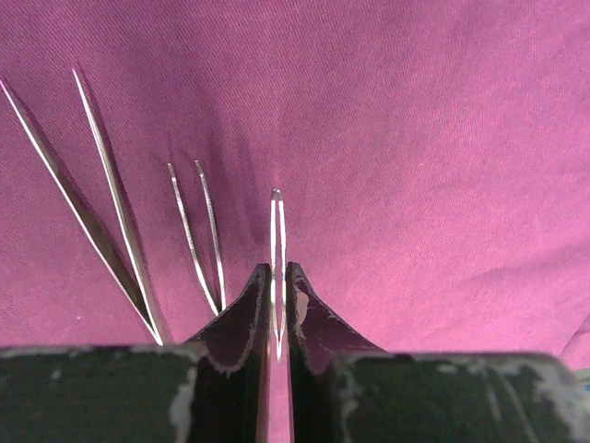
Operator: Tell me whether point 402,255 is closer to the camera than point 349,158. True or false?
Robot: false
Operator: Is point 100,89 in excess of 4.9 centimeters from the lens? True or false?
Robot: true
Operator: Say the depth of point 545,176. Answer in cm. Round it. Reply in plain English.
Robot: The depth is 16 centimeters.
